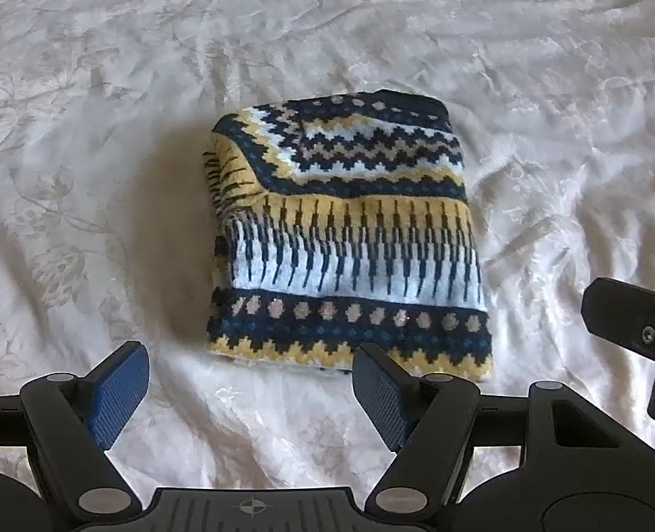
Operator: Let me know the depth of pixel (307, 159).
A) 8 inches B) 15 inches C) 4 inches
Robot: B
Operator: Could you estimate how far the bed at pixel (54, 72) is from the camera?
A) 31 inches B) 53 inches C) 19 inches D) 89 inches
Robot: C
Operator: Check: pixel (360, 335) nearer than 20 inches to camera?
A) No B) Yes
Robot: B
Operator: What's the depth of pixel (1, 312) in this frame?
A) 12 inches B) 7 inches C) 4 inches
Robot: A
